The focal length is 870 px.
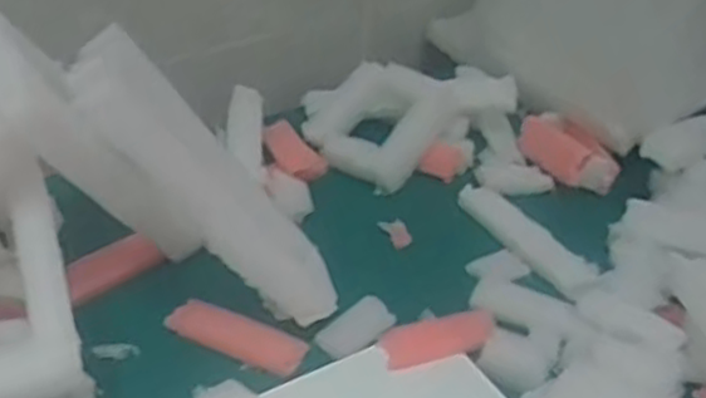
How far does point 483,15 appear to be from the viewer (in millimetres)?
775

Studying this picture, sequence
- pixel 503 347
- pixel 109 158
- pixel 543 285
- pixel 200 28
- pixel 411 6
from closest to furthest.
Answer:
pixel 109 158
pixel 503 347
pixel 543 285
pixel 200 28
pixel 411 6

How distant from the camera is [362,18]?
824mm

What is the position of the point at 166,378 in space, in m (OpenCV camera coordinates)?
(-0.114, 0.110, 0.524)

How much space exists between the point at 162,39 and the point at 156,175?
9.90 inches

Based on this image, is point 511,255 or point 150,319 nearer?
point 150,319

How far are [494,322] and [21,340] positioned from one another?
28.8cm

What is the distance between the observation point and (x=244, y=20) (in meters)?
0.761

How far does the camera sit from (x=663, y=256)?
601 millimetres

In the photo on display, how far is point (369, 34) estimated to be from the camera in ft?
2.740

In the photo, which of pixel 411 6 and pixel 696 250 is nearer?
pixel 696 250

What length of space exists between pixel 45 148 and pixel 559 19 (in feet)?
1.373

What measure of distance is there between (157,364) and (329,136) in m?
0.251

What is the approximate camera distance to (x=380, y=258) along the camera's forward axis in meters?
0.626

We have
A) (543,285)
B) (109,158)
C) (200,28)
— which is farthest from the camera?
(200,28)

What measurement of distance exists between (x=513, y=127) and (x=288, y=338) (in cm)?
31.9

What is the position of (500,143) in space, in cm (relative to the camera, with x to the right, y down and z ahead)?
(12.6, -4.7, 74.4)

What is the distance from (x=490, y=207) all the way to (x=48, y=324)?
35.4 centimetres

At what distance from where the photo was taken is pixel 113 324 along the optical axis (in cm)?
54.3

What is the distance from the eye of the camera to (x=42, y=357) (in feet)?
1.463

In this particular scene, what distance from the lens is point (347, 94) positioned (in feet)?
2.367

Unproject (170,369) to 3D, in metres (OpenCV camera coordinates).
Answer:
(-0.113, 0.105, 0.529)

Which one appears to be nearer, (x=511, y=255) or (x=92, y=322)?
(x=92, y=322)
